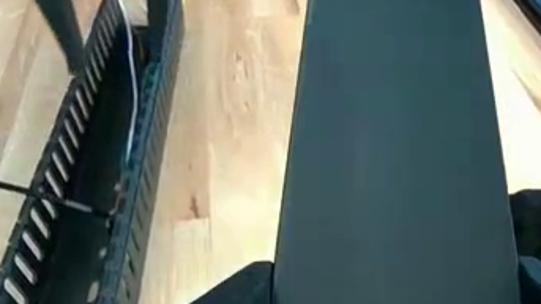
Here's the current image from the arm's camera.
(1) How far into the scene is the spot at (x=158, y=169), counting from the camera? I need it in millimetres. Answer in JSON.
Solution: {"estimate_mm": 344}
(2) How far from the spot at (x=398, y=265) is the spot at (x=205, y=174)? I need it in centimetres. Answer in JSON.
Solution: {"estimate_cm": 26.4}
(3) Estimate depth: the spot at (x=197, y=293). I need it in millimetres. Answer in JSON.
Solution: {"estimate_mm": 283}
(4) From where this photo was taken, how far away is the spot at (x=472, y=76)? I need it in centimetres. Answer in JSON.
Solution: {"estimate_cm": 11.6}
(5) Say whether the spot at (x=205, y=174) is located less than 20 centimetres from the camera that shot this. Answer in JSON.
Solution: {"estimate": false}
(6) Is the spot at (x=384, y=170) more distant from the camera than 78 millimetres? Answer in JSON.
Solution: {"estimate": true}
